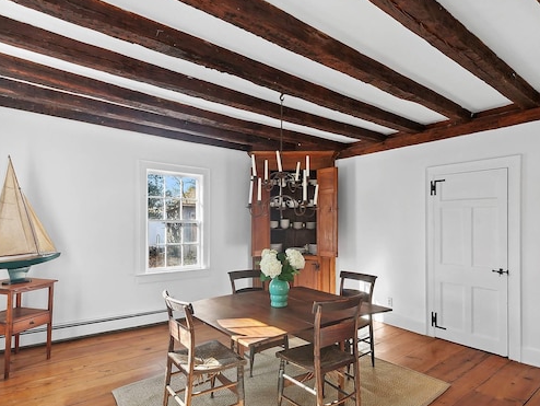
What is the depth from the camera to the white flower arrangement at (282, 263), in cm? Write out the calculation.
Edge pixels: (259, 265), (305, 265)
True span parallel to the image plane ~ 37.7 cm
Span in pixels = 305 - 259 = 46 px
Focal length ~ 350 px
Depth = focal length * true span / span in pixels = 350 * 37.7 / 46 = 286.8 cm
